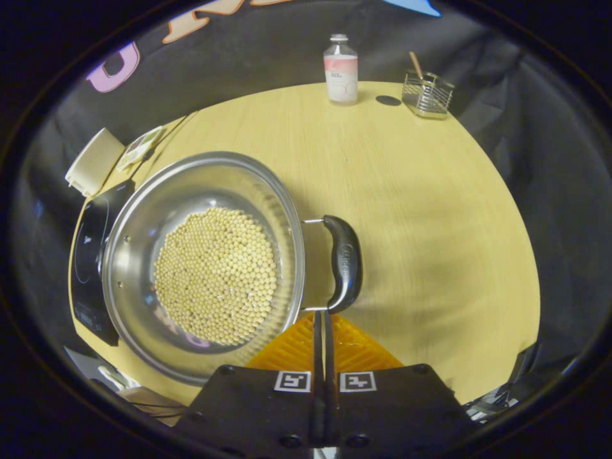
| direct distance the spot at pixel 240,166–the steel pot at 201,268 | 14.3 cm |
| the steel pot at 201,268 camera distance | 22.3 cm |
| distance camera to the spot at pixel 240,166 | 19.3 cm |
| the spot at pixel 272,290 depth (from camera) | 20.3 cm |
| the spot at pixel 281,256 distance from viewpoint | 21.0 cm |
